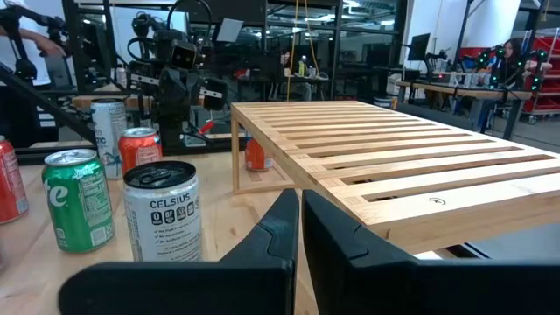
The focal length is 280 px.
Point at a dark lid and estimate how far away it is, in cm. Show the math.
Location: (162, 174)
Opposite edges: (124, 175), (194, 175)
Size in the image = 194 − 124 = 70 px
Real size ≈ 5.4 cm
Depth = focal length × real size ÷ size in the image = 280 × 5.4 ÷ 70 = 21.6 cm
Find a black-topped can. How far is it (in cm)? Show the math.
Location: (162, 198)
Opposite edges: (126, 212), (200, 210)
Size in the image = √((200 − 126)² + (212 − 210)²) = 74 px
Real size ≈ 5.3 cm
Depth = focal length × real size ÷ size in the image = 280 × 5.3 ÷ 74 = 20.1 cm
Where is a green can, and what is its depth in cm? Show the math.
Location: (74, 182)
Opposite edges: (68, 151), (89, 251)
Size in the image = √((89 − 68)² + (251 − 151)²) = 102 px
Real size ≈ 13.0 cm
Depth = focal length × real size ÷ size in the image = 280 × 13.0 ÷ 102 = 35.7 cm
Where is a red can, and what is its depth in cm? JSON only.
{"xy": [138, 141], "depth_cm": 45.2}
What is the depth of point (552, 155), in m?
0.27
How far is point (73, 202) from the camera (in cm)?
33.5
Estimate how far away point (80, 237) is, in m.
0.35
